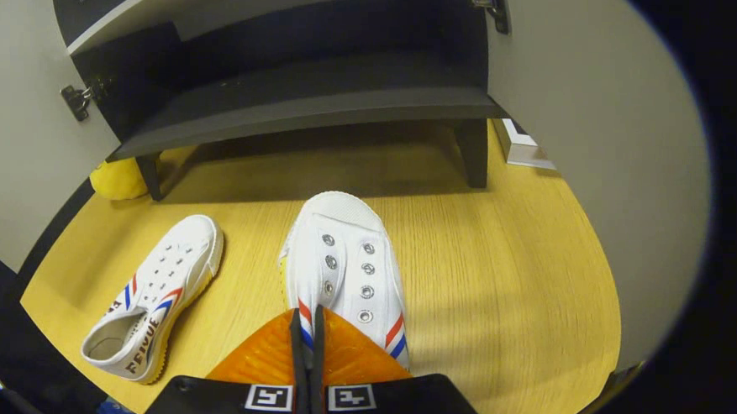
The white shoe at pixel (344,260) lies at roughly 154 mm from the camera.
Taking depth into account, the white shoe at pixel (344,260) and the yellow soft toy at pixel (120,179) are 390 mm apart.
The distance from the camera to the yellow soft toy at pixel (120,179) is 277 mm.
Taking depth into account, the spot at (140,294) and the spot at (394,13) are 531 mm apart.
